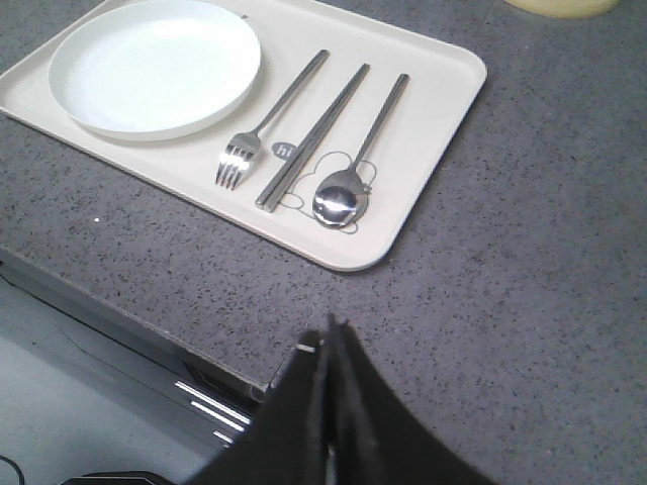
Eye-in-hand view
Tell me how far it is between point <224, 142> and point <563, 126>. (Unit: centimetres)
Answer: 28.4
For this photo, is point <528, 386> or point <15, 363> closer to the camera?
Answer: point <528, 386>
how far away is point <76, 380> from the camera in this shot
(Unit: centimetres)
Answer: 105.1
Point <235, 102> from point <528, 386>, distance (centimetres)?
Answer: 30.2
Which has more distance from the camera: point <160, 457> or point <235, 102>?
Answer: point <160, 457>
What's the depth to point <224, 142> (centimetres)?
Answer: 41.0
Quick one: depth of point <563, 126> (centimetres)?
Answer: 42.3
